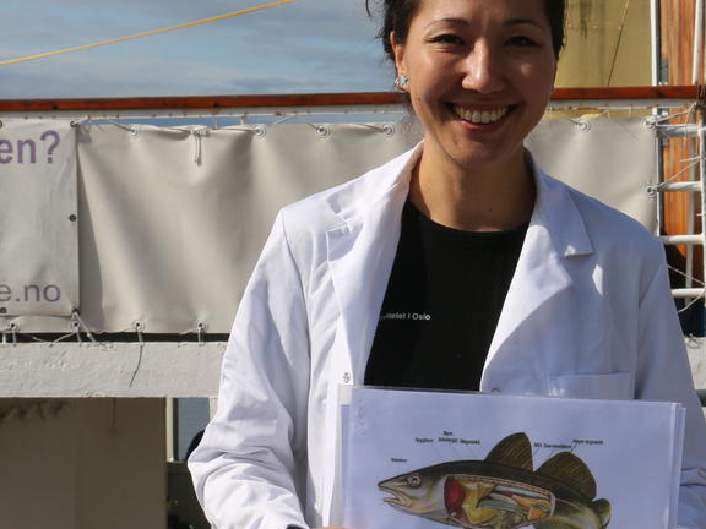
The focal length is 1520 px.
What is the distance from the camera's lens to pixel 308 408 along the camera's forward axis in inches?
102

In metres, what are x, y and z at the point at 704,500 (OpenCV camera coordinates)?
(0.59, 0.40, 2.55)

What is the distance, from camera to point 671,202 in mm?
9264

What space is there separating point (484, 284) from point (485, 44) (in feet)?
1.36

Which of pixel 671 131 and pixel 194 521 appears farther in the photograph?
pixel 194 521

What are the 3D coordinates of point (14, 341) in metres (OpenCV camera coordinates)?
(-1.79, 0.40, 8.34)

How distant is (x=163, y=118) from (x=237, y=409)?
5677mm

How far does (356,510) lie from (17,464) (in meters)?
7.22

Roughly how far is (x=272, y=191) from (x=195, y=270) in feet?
1.93

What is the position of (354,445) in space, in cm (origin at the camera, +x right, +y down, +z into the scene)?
(0, 28, 234)

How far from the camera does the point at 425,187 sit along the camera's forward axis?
8.80 feet

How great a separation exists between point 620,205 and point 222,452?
5.60 m

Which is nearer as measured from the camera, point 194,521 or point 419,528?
point 419,528

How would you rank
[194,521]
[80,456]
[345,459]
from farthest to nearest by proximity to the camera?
[194,521] > [80,456] > [345,459]

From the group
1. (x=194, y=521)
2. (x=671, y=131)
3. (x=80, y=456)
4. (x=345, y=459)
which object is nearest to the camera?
(x=345, y=459)

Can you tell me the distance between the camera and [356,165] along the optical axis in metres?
7.96

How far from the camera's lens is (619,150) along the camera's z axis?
25.7 feet

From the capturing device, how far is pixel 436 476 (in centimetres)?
237

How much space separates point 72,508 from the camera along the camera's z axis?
381 inches

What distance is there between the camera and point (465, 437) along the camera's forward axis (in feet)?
7.75

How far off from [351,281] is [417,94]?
332 millimetres

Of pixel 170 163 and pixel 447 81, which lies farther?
pixel 170 163

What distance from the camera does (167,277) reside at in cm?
825
